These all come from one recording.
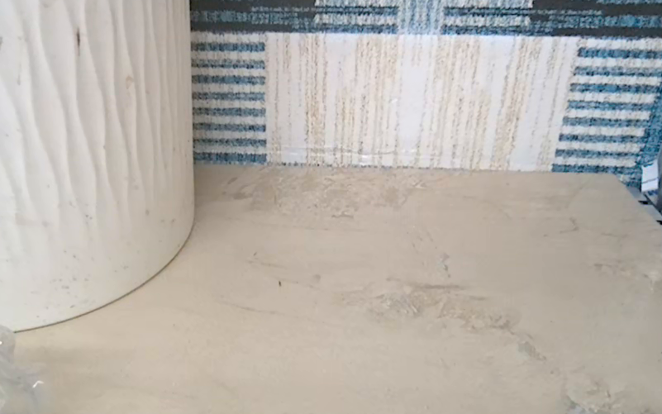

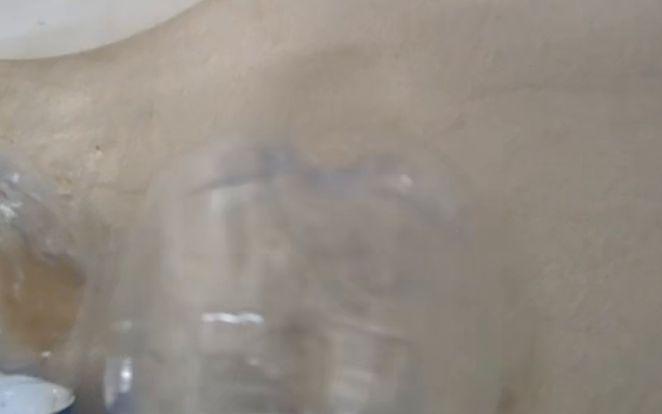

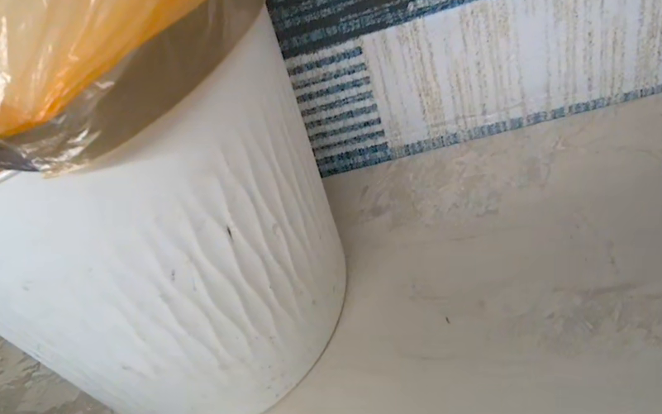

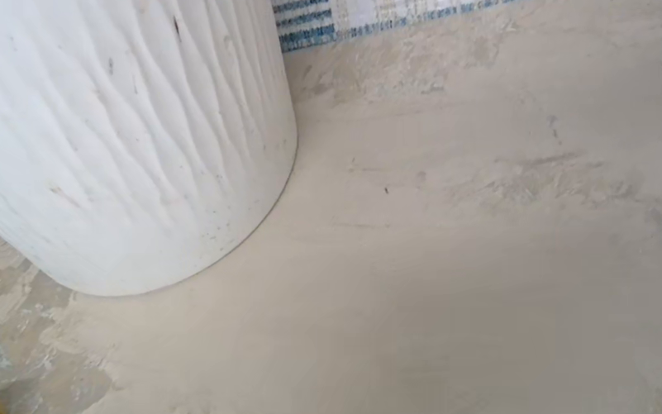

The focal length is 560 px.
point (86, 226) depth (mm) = 293
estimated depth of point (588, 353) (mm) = 284
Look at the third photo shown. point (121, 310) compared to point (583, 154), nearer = point (121, 310)
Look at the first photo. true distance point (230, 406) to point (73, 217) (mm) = 125
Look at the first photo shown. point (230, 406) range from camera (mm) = 274
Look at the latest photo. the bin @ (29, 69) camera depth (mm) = 216
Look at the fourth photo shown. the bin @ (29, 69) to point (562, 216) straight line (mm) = 284
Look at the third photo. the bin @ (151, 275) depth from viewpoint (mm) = 262
